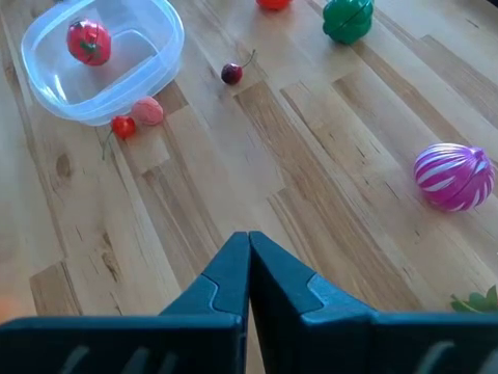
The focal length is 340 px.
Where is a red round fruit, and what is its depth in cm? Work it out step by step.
Position in the image: (89, 39)
Endpoints: (67, 42), (110, 42)
Apparent size = 110 - 67 = 43 px
Real size ≈ 4.8 cm
Distance from the camera = focal length * real size / apparent size = 340 * 4.8 / 43 = 38.0 cm
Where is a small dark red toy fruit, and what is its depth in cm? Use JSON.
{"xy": [231, 71], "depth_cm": 36.6}
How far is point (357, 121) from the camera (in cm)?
33.0
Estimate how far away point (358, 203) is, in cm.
29.9
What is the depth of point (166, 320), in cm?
3.7
